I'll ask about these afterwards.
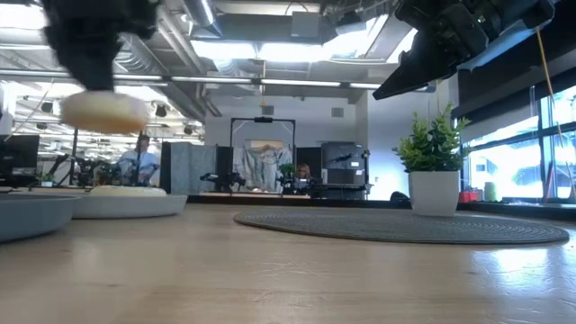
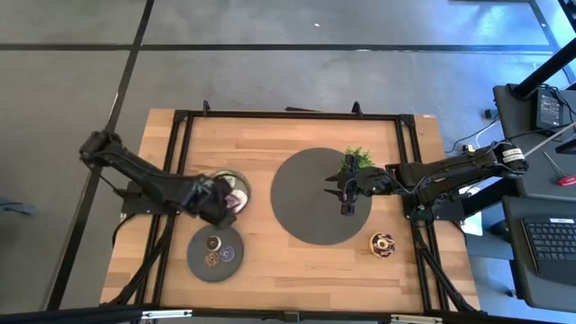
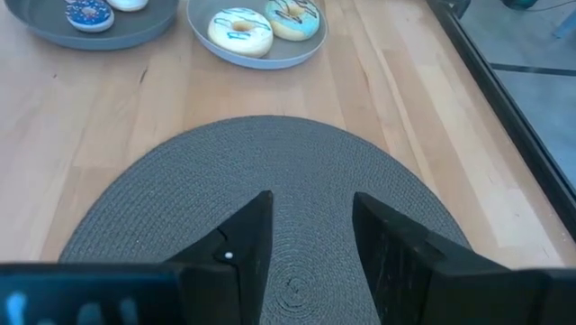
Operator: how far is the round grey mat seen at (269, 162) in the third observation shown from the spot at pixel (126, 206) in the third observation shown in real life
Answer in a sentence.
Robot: The spot at pixel (126, 206) in the third observation shown and the round grey mat seen at (269, 162) in the third observation shown sit about 13.1 centimeters from each other.
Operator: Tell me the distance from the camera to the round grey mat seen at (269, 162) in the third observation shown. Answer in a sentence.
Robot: The z-distance from the camera to the round grey mat seen at (269, 162) in the third observation shown is 29.2 centimeters.
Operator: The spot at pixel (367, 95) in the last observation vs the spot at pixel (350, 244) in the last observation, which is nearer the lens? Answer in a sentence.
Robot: Comparing the spot at pixel (367, 95) in the last observation with the spot at pixel (350, 244) in the last observation, the nearer to the camera is the spot at pixel (350, 244) in the last observation.
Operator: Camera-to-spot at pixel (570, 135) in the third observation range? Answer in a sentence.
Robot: The z-distance from the camera to the spot at pixel (570, 135) in the third observation is 193.4 centimeters.
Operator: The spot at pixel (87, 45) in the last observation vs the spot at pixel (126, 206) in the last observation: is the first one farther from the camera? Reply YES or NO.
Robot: YES
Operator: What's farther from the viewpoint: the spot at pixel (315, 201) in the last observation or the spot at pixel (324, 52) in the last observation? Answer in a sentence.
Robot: Checking the spot at pixel (315, 201) in the last observation against the spot at pixel (324, 52) in the last observation, the farther from the camera turns out to be the spot at pixel (324, 52) in the last observation.
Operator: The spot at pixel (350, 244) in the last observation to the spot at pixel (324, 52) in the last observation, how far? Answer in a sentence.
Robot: The spot at pixel (350, 244) in the last observation and the spot at pixel (324, 52) in the last observation are 28.0 centimeters apart.
